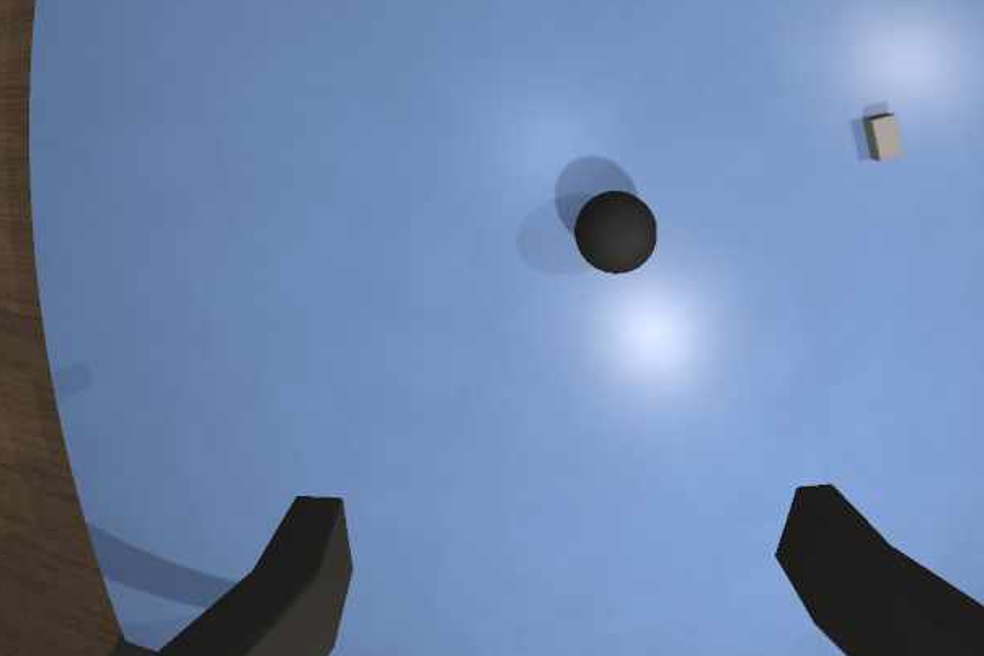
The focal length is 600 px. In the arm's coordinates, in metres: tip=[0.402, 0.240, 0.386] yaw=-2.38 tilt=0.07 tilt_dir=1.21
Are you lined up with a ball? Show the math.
Ball: at (616, 232)
Spot straight below the gripper: (532, 206)
Gap right in the image ≈ 0.052 m
Gap up in the image ≈ -0.005 m
Image right, in the arm's axes = (cos(yaw), sin(yaw)) = (cos(-2.38), sin(-2.38)) = (-0.724, -0.690)
Image up, in the arm's axes = (-sin(yaw), cos(yaw)) = (0.690, -0.724)
Move = gap right · image right + gap up · image up = 0.052 · (-0.724, -0.690) + (-0.005) · (0.690, -0.724) = (-0.041, -0.032) m
Target = tip + move = (0.402, 0.240) + (-0.041, -0.032) = (0.361, 0.208) m
Distance to move = √((-0.041)² + (-0.032)²) = 0.052 m
Lined up (within 0.02 m)? 0.052 ≥ 0.02, so no
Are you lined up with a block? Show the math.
Block: at (883, 136)
Spot straight below the gripper: (532, 206)
Gap right in the image ≈ 0.268 m
Gap up in the image ≈ 0.078 m
Image right, in the arm's axes = (cos(yaw), sin(yaw)) = (cos(-2.38), sin(-2.38)) = (-0.724, -0.690)
Image up, in the arm's axes = (-sin(yaw), cos(yaw)) = (0.690, -0.724)
Move = gap right · image right + gap up · image up = 0.268 · (-0.724, -0.690) + 0.078 · (0.690, -0.724) = (-0.140, -0.241) m
Target = tip + move = (0.402, 0.240) + (-0.140, -0.241) = (0.262, -0.001) m
Distance to move = √((-0.140)² + (-0.241)²) = 0.279 m
Lined up (within 0.02 m)? 0.279 ≥ 0.02, so no
